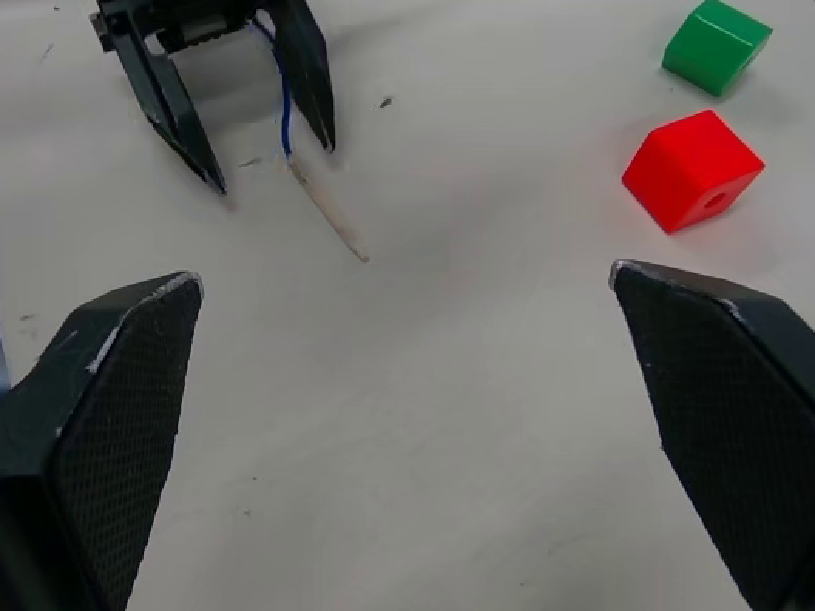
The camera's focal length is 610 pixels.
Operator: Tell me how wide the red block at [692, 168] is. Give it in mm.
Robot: About 40 millimeters, judging by the image.
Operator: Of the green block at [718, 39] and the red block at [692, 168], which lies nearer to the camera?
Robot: It looks like the red block is nearer.
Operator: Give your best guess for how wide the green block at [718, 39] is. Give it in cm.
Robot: It's about 3.1 centimeters across.
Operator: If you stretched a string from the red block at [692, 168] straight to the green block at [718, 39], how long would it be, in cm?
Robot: The distance is about 8.0 centimeters.
